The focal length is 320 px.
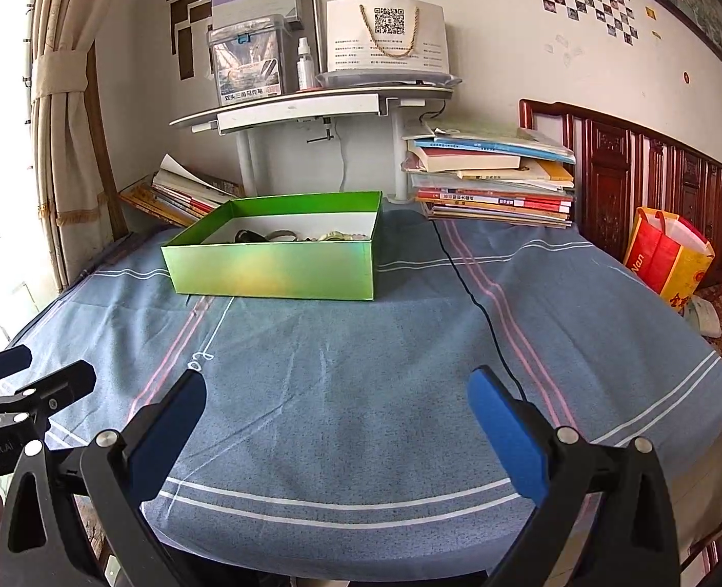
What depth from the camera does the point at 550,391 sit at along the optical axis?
225 millimetres

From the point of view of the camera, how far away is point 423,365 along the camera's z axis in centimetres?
26.9

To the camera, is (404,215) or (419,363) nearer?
(419,363)

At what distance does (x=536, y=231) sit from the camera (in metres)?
0.483

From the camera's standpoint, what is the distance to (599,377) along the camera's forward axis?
0.224m

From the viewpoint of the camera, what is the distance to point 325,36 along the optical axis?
51.2 centimetres

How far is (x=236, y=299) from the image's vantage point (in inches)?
14.72

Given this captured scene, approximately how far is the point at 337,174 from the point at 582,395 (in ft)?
2.219

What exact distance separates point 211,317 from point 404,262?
0.260 metres

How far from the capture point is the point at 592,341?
265 mm

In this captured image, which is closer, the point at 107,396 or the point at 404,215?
the point at 107,396

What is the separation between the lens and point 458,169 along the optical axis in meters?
0.471

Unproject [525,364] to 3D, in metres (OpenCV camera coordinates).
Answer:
(0.151, 0.065, 0.256)

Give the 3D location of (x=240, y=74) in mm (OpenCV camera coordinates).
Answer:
(-222, -412, 459)

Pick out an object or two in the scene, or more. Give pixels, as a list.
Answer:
- jewelry (287, 237)

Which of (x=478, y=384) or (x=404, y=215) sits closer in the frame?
(x=478, y=384)

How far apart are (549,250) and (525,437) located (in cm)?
45.0

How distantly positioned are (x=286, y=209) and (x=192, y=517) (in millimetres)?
470
